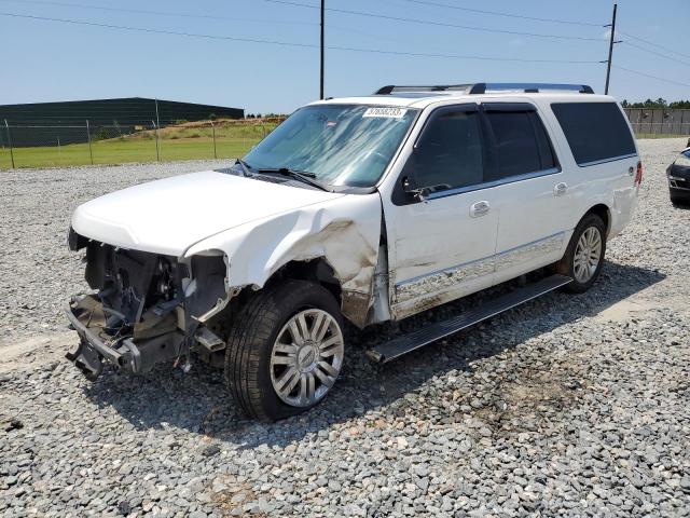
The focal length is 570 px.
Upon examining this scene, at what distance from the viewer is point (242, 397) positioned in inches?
138

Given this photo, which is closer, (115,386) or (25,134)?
(115,386)

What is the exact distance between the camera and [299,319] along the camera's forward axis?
11.9 ft

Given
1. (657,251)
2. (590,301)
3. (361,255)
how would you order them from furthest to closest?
(657,251) > (590,301) > (361,255)

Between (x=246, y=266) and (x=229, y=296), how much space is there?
20cm

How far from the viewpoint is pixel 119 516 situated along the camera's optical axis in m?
2.86

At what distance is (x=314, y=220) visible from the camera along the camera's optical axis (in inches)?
140

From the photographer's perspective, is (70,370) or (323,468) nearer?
(323,468)

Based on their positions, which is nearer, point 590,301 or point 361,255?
point 361,255

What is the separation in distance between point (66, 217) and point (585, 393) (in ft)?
30.4

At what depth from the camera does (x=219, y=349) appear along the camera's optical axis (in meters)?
3.39

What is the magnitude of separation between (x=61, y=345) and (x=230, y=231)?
2446 millimetres

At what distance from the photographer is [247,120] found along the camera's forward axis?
46219 mm

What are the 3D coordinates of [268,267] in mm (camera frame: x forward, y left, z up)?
(3275, 433, -46)

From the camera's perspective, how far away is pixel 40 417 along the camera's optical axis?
3.73 meters

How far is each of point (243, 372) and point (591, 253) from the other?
4.42 metres

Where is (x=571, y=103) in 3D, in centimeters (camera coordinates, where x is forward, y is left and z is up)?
(585, -231, 159)

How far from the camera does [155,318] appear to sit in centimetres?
344

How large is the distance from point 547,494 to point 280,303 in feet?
5.94

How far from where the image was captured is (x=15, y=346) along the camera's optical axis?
475 centimetres

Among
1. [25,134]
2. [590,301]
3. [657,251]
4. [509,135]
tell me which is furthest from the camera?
[25,134]

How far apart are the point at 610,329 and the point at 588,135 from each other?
2027mm

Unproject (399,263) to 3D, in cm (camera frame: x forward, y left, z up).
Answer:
(409, -39, -3)
